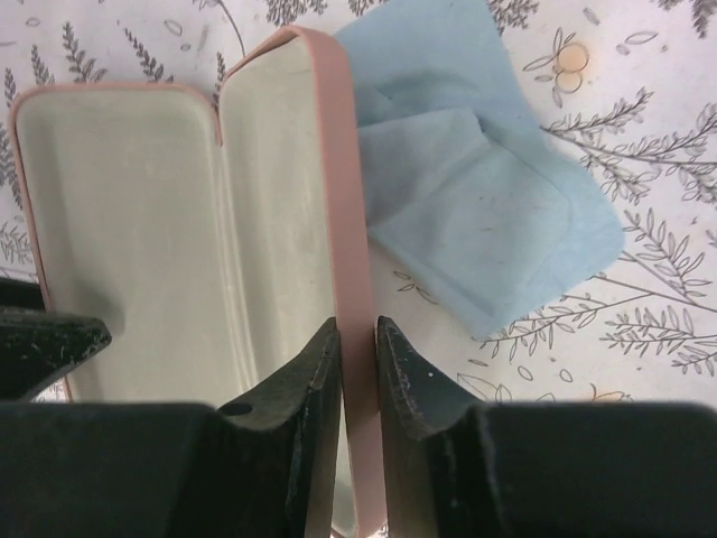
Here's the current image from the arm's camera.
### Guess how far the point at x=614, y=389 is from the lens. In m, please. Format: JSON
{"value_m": 0.171}

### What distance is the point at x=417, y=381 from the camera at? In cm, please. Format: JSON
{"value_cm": 8.9}

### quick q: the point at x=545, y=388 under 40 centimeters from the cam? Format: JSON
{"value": true}

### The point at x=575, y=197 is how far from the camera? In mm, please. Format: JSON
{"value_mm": 160}

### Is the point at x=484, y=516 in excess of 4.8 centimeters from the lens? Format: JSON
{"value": false}

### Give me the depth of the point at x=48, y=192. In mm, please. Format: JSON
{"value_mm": 161}

